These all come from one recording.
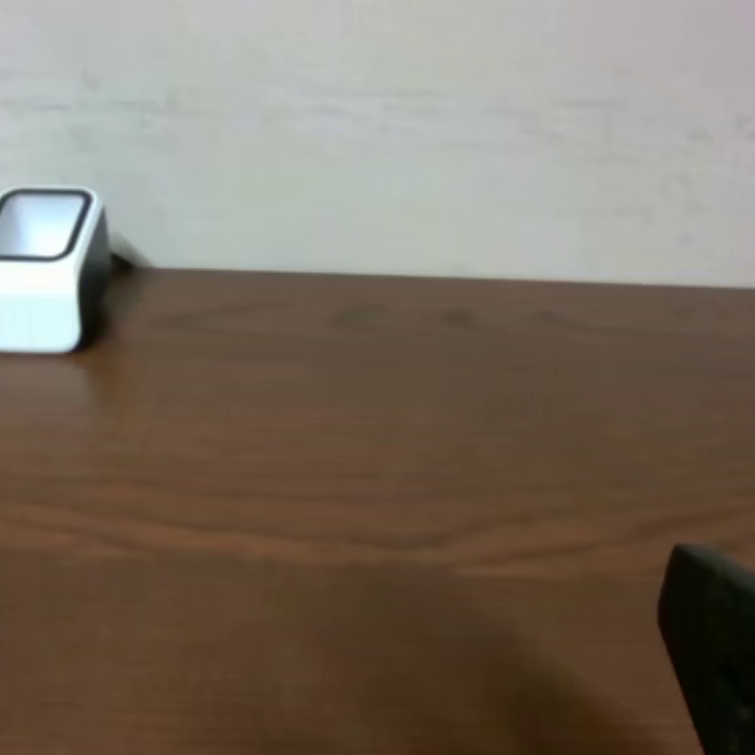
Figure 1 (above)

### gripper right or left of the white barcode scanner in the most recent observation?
right

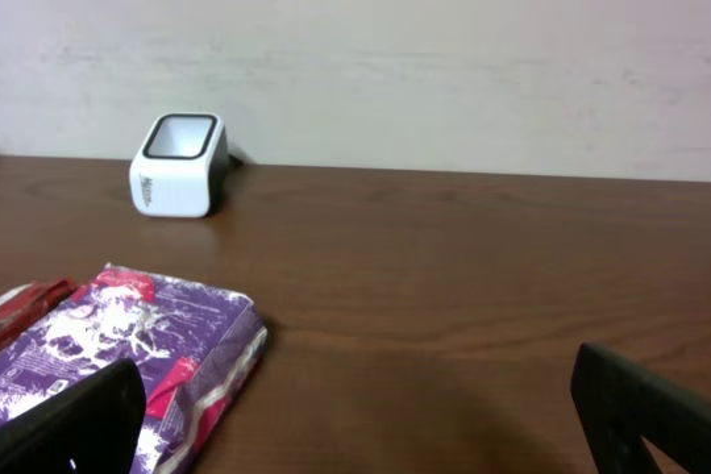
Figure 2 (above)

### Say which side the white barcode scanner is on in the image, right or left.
left

